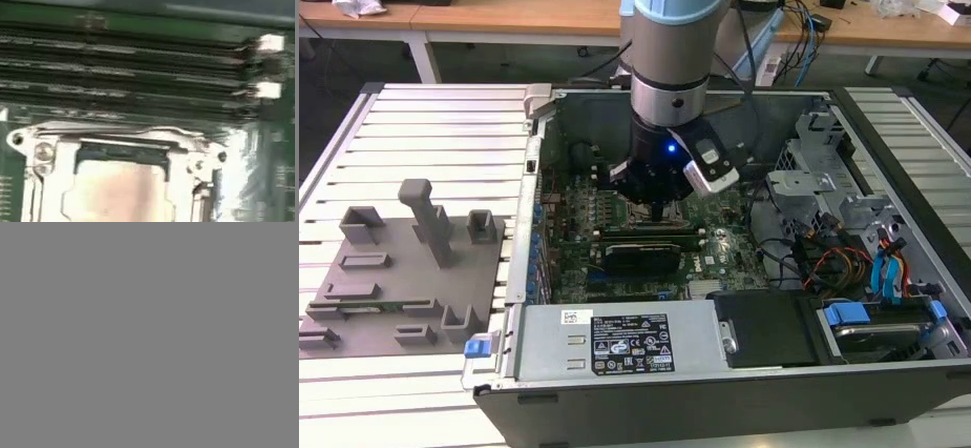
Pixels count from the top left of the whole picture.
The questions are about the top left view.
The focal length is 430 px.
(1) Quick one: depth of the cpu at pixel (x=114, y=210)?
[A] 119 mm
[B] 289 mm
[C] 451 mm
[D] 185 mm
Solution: D
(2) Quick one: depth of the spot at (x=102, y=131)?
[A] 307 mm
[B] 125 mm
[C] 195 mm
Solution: C
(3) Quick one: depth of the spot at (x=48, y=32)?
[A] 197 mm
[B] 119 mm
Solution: A
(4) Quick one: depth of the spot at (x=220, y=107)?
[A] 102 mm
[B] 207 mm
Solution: B
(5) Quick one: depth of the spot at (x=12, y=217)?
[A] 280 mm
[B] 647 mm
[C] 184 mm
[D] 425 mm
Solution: C
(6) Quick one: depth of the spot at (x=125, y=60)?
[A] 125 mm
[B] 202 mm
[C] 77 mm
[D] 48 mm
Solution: B
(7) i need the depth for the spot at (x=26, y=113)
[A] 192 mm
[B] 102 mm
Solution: A
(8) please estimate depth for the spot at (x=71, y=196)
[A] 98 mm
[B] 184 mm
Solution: B
